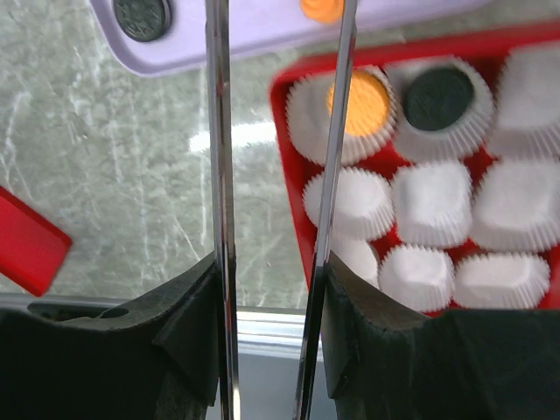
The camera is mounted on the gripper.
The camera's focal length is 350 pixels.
Which side of the black cookie near (440,95) is its near side to the gripper, left or right, as the camera sees it?
Answer: Left
If the gripper's shell got scuffed by the black cookie near (440,95), which side, left or right in the camera's view, would the scuff most likely be on?
Answer: Right
